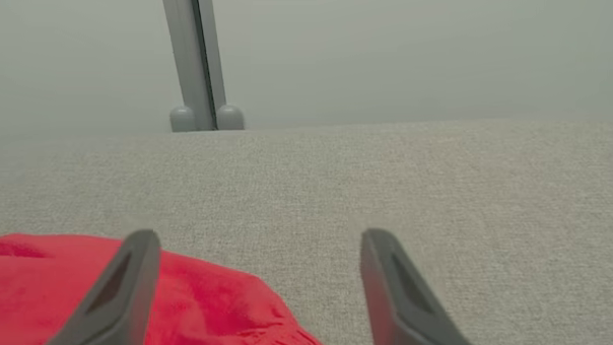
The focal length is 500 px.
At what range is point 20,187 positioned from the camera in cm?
34.7

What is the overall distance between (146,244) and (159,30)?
2.131 ft

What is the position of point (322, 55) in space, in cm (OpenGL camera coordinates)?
(1.9, 16.1, -70.5)

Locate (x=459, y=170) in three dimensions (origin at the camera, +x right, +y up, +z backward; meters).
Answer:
(0.104, 0.001, -0.358)

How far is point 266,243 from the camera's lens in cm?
28.7

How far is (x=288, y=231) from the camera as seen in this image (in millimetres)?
296

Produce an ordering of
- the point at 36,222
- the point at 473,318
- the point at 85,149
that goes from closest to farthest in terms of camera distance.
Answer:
the point at 473,318 < the point at 36,222 < the point at 85,149

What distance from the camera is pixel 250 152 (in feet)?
1.290

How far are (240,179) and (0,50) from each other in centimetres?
55.5

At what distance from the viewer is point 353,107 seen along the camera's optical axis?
74.9 cm

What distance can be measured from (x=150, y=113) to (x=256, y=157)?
0.427 metres

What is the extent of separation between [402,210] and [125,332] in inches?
9.94

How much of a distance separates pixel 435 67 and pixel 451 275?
500 millimetres

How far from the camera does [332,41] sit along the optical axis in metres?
0.695

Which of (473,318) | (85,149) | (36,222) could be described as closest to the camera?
(473,318)

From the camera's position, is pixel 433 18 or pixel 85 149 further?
pixel 433 18

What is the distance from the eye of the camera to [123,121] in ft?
2.476

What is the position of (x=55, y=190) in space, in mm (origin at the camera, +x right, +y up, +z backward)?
(-181, -12, -342)

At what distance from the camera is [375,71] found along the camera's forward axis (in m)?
0.718

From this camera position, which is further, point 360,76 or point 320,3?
point 360,76

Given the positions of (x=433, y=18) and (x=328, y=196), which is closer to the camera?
(x=328, y=196)

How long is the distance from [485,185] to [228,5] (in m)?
0.457

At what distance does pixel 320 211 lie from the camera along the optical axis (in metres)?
0.315
